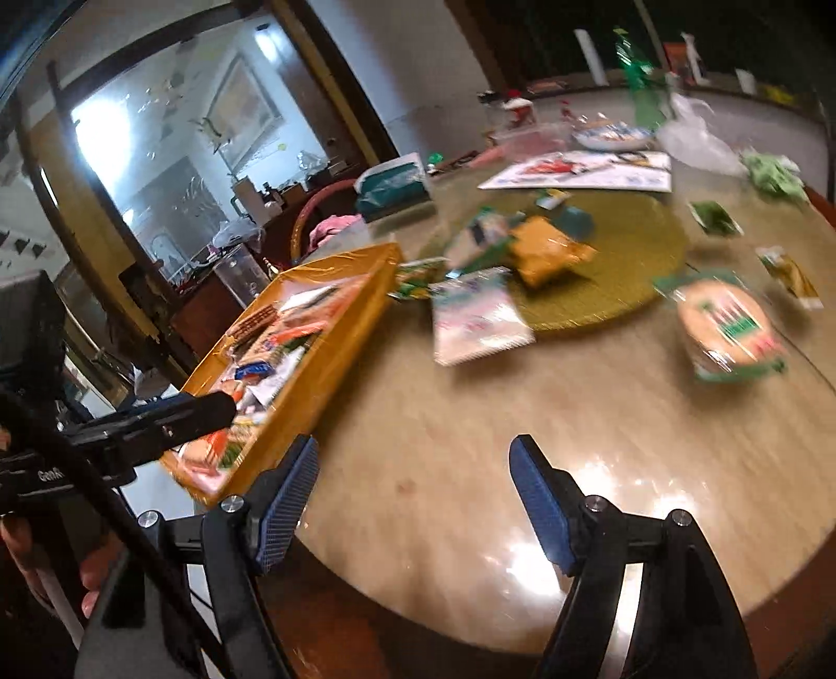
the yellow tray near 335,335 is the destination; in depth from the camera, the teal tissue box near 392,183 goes closer
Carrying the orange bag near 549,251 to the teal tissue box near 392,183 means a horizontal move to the left in the frame.
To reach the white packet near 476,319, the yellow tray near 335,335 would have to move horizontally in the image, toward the right.
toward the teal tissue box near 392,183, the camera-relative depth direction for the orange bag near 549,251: farther
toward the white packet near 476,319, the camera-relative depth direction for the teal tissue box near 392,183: closer
